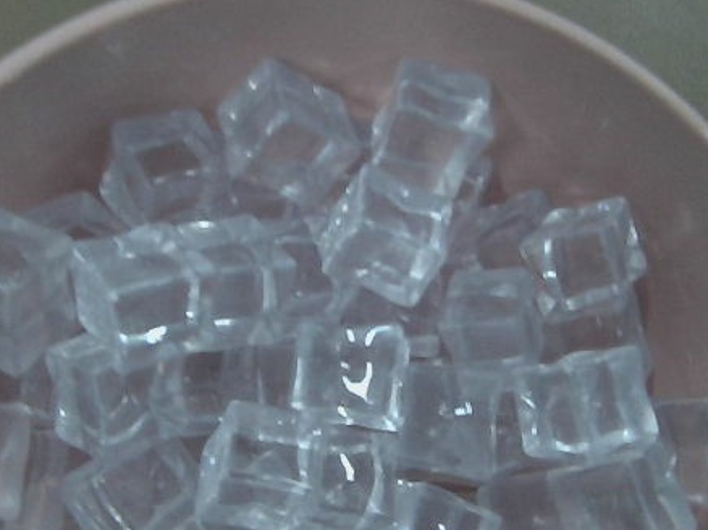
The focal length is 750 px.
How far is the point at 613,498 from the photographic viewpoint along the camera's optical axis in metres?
0.171

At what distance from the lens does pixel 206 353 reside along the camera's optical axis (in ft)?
0.532

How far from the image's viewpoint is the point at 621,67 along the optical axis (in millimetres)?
162

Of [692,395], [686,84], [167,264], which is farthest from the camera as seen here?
[686,84]

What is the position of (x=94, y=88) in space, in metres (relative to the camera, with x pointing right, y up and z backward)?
(-0.052, 0.036, -0.154)

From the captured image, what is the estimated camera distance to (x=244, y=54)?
16.4 cm

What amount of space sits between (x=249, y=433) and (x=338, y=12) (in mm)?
92

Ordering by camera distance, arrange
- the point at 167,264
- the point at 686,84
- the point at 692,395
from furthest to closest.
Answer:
the point at 686,84 > the point at 692,395 > the point at 167,264

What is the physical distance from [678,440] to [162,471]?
11.9 cm

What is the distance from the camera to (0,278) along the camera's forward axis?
14.6cm

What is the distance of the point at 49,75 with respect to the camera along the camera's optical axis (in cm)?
14.7

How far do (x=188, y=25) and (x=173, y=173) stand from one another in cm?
3.0

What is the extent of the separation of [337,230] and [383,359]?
3.1 centimetres

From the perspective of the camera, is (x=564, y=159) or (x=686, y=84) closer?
(x=564, y=159)

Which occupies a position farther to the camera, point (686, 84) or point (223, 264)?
point (686, 84)

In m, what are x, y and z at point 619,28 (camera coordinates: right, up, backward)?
(0.090, 0.080, -0.262)

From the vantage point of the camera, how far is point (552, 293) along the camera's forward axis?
182 mm

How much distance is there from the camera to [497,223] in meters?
0.182

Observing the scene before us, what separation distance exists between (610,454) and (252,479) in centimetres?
8.2

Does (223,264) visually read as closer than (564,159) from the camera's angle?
Yes

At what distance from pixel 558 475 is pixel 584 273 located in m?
0.049

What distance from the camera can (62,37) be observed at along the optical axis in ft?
0.476

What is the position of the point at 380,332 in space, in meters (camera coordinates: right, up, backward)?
(0.006, -0.015, -0.169)
